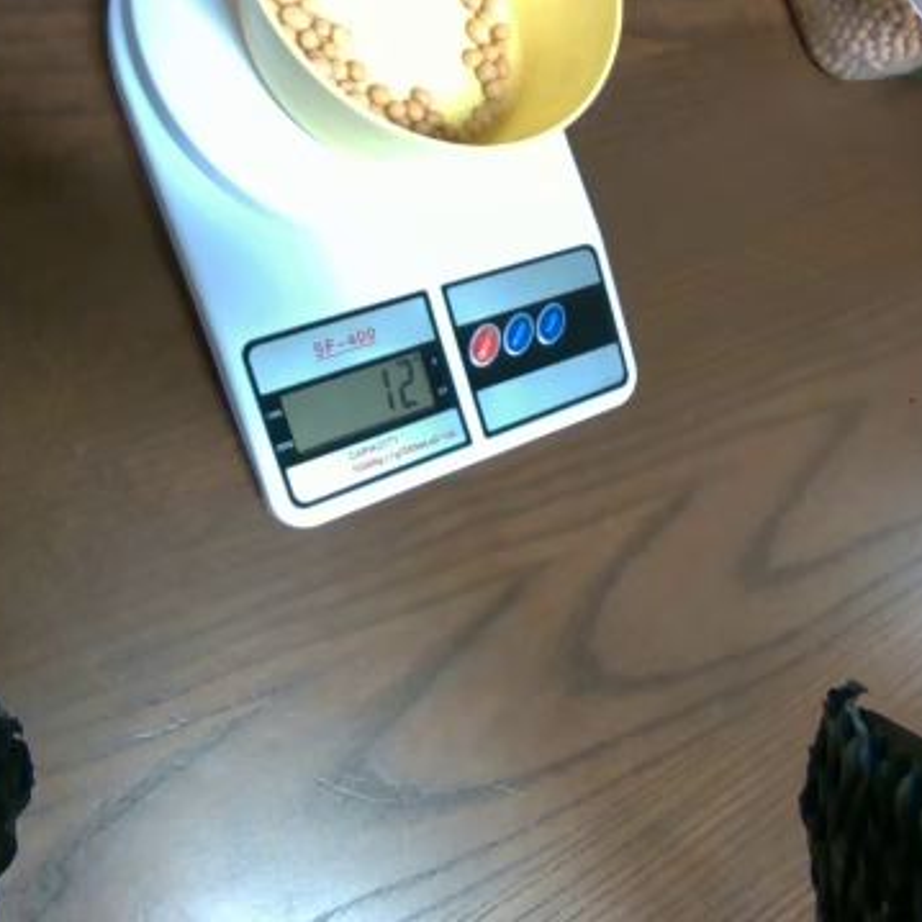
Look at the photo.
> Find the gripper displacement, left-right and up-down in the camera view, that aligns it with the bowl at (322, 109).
2.7 centimeters left and 5.8 centimeters up should do it.
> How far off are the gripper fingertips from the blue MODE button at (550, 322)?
The fingertips are 23.3 centimeters from the blue MODE button at (550, 322).
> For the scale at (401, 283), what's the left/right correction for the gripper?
0.7 centimeters left or so.
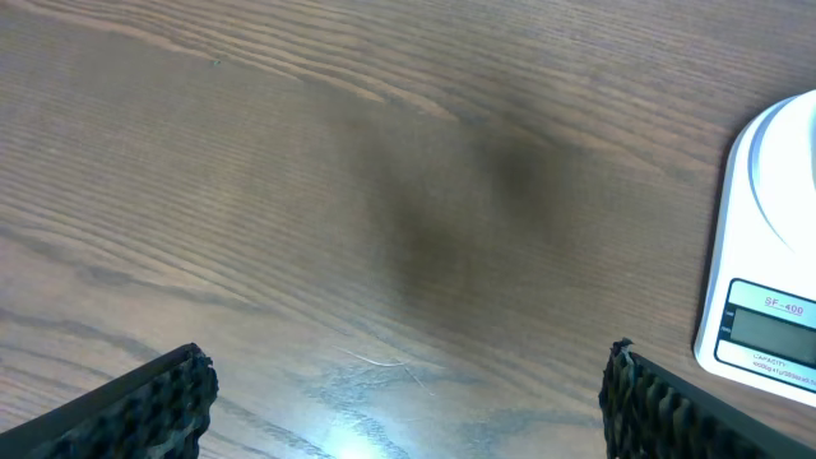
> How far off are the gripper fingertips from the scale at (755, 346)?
The fingertips are 27.4 centimeters from the scale.
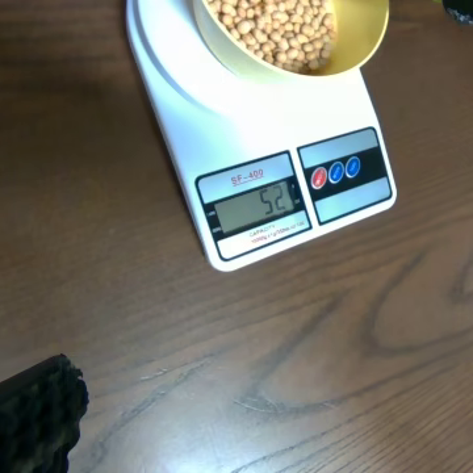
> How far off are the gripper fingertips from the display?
The fingertips are 19.2 centimeters from the display.
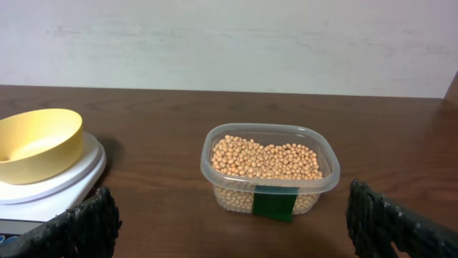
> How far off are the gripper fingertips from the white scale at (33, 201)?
The fingertips are 29.8 centimeters from the white scale.
